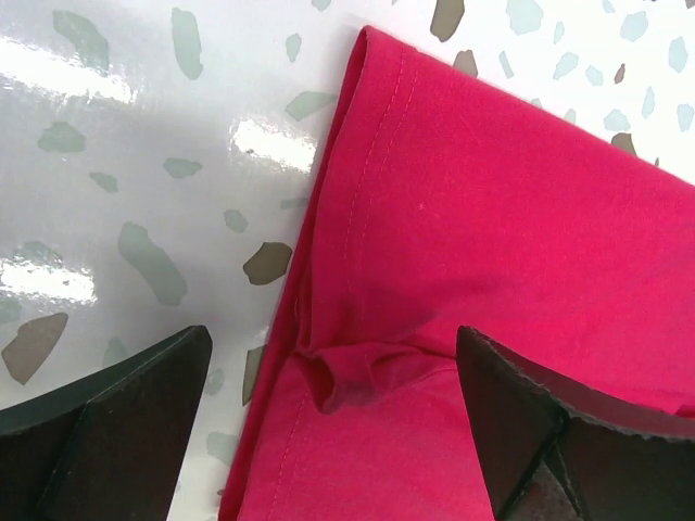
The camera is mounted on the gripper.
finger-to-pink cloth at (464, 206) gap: 8 cm
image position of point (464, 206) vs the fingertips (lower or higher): higher
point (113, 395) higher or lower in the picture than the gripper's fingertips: lower
